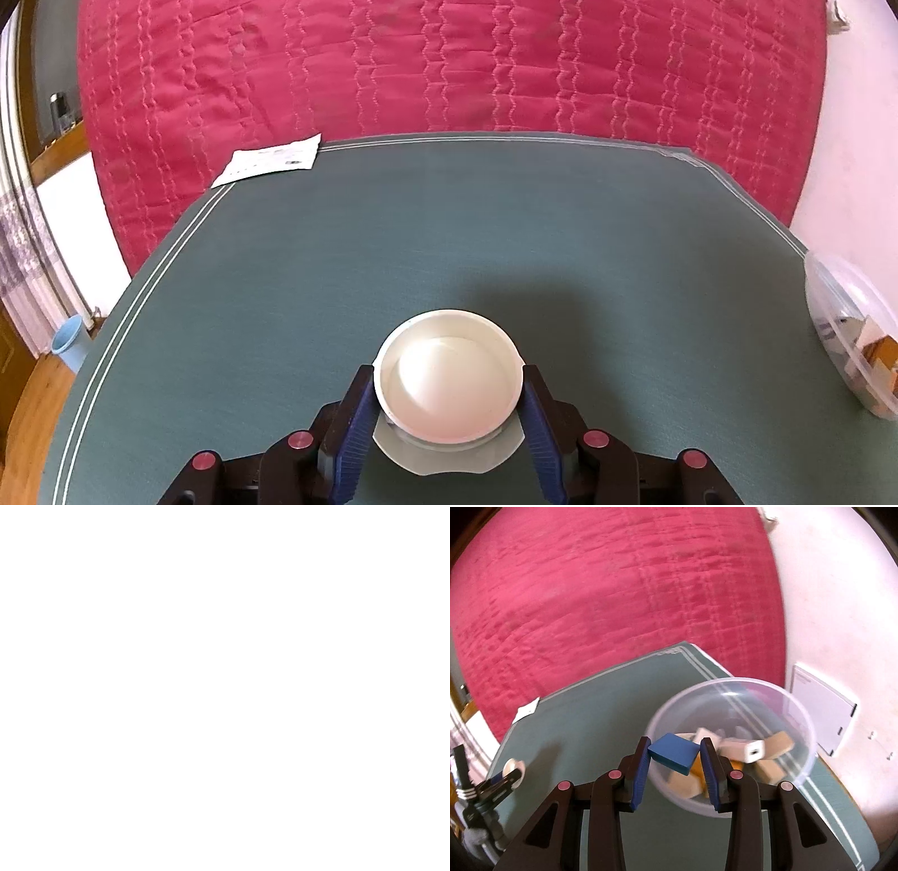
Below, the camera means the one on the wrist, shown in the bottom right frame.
the blue block at 674,752 broader than 60 mm -> No.
How far from the blue block at 674,752 is the table at 596,709? Answer in a sentence. -> The vector from the table at 596,709 to the blue block at 674,752 has a length of 334 mm.
Between the table at 596,709 and the blue block at 674,752, which is nearer the lens? Answer in a sentence. -> In the comparison between the blue block at 674,752 and the table at 596,709, the closer to the camera is the blue block.
